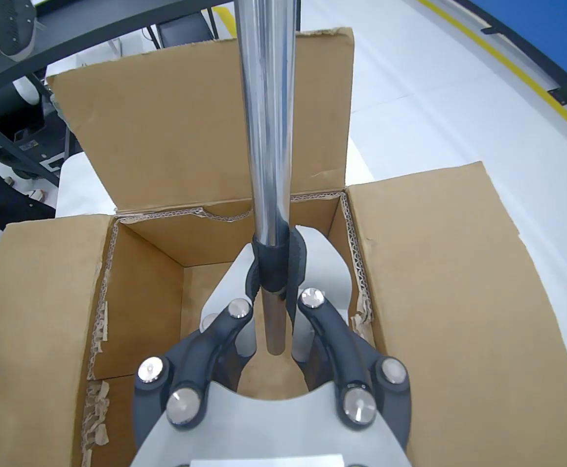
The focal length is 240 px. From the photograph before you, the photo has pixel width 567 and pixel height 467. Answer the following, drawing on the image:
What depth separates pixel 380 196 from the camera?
0.709 ft

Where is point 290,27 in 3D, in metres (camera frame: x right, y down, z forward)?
(0.002, -0.063, 0.070)

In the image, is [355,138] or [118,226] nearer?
[118,226]

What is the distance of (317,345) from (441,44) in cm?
232.4

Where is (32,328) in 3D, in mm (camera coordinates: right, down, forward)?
(-215, 82, 187)

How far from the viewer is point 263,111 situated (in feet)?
0.270

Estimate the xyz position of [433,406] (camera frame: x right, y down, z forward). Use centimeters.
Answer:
(10.0, 11.6, 15.3)

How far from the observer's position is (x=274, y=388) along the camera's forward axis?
0.991 feet

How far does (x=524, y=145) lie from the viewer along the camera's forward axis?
3.934ft

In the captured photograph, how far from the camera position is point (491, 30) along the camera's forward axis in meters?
1.607

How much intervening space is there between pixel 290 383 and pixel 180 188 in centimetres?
27.1

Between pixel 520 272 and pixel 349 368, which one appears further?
pixel 520 272

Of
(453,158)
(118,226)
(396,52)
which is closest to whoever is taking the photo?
(118,226)

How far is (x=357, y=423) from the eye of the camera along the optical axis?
5.7 centimetres

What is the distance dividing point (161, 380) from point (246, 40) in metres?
0.105

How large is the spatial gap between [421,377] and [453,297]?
6.2 centimetres

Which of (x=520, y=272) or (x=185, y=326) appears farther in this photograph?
(x=185, y=326)

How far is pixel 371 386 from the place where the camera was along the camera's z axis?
66 mm

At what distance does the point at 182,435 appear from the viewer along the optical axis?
0.057 m

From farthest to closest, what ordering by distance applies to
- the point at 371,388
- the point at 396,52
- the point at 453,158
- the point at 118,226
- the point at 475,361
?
the point at 396,52, the point at 453,158, the point at 118,226, the point at 475,361, the point at 371,388

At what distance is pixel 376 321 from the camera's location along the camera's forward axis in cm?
18.2

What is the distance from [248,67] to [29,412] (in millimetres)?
277

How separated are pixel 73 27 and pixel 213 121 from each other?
55.6 centimetres
